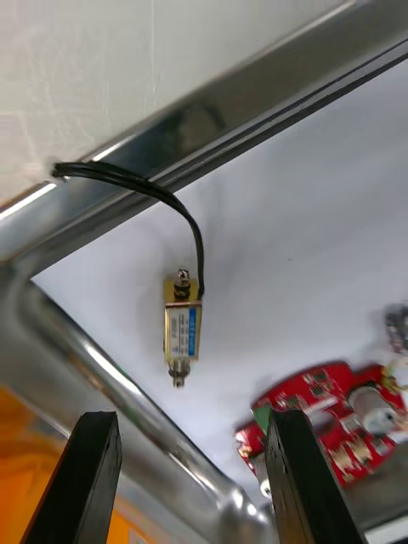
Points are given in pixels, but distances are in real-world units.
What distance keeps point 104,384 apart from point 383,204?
0.136 m

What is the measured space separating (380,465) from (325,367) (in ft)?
0.330

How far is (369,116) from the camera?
0.112 m

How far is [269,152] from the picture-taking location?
0.113 m

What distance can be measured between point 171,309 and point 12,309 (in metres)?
0.056

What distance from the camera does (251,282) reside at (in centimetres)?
13.7

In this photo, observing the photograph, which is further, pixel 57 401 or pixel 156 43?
pixel 57 401

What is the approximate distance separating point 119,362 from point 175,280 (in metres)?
0.048

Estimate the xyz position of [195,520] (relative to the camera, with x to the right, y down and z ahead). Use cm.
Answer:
(0.0, 13.8, 17.7)

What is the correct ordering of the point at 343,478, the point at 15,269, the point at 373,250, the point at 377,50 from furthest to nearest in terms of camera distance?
the point at 343,478 → the point at 373,250 → the point at 15,269 → the point at 377,50

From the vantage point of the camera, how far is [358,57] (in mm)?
77

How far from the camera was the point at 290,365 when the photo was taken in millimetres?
162

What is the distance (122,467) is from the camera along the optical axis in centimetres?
14.6

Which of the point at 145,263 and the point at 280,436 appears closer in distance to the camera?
the point at 280,436

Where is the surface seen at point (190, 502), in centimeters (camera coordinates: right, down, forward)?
(-0.3, 12.8, 17.7)

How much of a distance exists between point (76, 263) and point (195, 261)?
0.144 feet

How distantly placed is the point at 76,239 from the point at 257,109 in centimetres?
7.3

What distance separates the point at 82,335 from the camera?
0.451ft

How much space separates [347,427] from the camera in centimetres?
18.0

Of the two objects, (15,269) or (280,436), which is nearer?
(280,436)

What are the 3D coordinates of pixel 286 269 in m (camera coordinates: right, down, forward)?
(0.037, 0.002, 0.136)

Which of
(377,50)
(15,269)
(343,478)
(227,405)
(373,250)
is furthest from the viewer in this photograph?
(343,478)

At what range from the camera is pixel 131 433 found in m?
0.152
